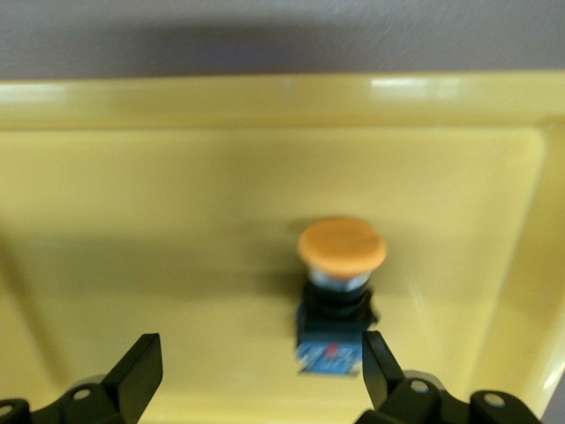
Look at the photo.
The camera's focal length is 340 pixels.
Operator: Is the orange-yellow cap at [341, 265] more than 0.92 in in width? Return a boolean.
Robot: True
Operator: Distance of the orange-yellow cap at [341, 265] from the lens in inches?
Robot: Looks like 5.8 in.
